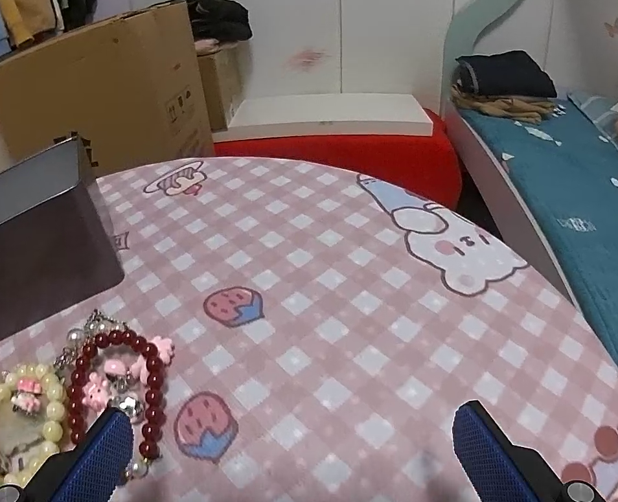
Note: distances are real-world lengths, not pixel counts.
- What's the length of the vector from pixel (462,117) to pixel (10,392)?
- approximately 53.5 in
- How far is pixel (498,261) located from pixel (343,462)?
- approximately 5.8 in
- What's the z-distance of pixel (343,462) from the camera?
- approximately 5.3 in
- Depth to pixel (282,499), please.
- approximately 4.9 in
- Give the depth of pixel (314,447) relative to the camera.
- approximately 5.5 in
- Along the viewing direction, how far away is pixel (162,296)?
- approximately 8.2 in
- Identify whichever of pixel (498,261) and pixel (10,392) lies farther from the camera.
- pixel (498,261)
